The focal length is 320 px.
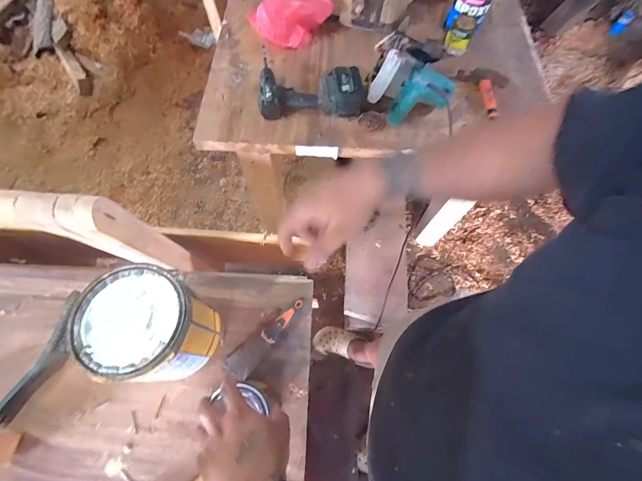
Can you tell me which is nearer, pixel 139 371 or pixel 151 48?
pixel 139 371

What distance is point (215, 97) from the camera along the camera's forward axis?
90.5cm

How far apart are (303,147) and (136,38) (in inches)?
83.27

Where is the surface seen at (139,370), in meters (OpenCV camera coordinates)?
(-0.240, 0.173, 0.427)

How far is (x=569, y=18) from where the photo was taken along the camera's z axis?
2.031 m

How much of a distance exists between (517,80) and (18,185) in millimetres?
2185

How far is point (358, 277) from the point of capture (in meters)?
1.224

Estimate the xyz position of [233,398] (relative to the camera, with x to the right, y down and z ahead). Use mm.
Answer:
(-115, 211, 428)

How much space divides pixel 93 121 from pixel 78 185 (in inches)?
15.63

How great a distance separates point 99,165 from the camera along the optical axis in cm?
178.5

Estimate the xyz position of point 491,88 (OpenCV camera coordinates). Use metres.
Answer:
(0.481, -0.426, 0.904)

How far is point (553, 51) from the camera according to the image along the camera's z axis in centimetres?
216.5

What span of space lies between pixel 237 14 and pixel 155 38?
1.472 meters

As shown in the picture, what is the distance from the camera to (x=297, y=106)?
33.02 inches

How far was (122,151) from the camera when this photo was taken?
71.96 inches

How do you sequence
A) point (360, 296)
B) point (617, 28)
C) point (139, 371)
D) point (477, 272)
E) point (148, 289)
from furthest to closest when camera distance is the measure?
point (617, 28), point (477, 272), point (360, 296), point (148, 289), point (139, 371)

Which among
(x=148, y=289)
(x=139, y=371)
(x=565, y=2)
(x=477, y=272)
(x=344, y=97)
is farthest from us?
(x=565, y=2)

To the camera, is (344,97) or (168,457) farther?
(344,97)

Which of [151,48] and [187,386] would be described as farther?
[151,48]

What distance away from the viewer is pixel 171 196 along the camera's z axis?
168.9 centimetres

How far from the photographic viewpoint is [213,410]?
1.425 feet

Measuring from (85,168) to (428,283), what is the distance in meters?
1.898

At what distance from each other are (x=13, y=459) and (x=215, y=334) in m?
0.396
